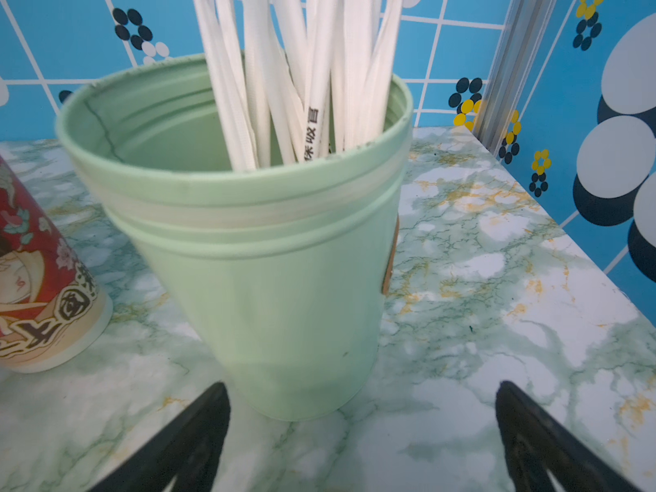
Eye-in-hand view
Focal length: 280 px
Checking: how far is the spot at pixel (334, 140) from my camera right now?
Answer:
Approx. 12.7 centimetres.
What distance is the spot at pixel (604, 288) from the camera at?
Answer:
Approx. 21.6 centimetres.
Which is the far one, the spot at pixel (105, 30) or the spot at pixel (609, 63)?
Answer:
The spot at pixel (105, 30).
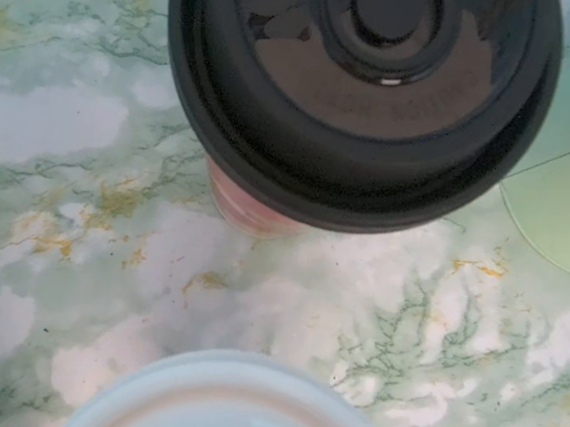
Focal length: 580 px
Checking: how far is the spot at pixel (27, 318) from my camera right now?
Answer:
Approx. 26.7 centimetres.
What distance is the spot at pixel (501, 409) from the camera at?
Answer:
Approx. 30.8 centimetres.
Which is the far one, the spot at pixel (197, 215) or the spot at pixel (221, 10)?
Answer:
The spot at pixel (197, 215).
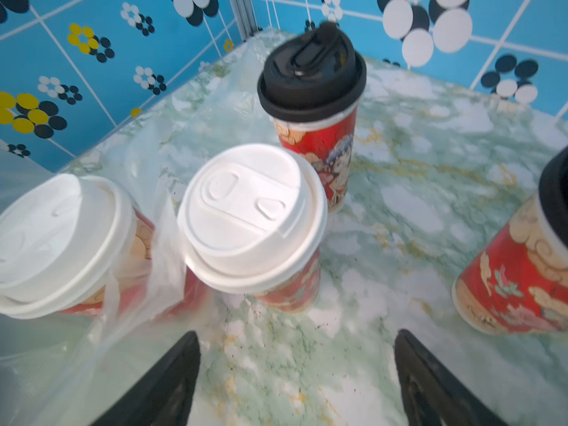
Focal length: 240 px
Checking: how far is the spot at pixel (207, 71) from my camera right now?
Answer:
Approx. 55.6 centimetres.
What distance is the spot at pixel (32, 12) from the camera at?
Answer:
Approx. 39.2 centimetres.
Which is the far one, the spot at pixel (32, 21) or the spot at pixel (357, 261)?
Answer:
The spot at pixel (32, 21).
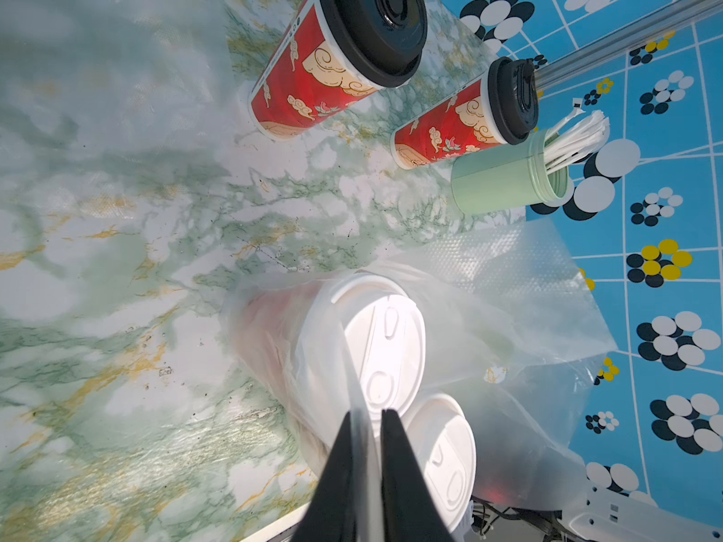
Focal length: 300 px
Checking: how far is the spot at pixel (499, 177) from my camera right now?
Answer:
Approx. 47.4 centimetres.
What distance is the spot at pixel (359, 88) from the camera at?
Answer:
Approx. 22.1 centimetres.
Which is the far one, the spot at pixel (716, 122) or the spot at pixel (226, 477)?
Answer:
The spot at pixel (716, 122).
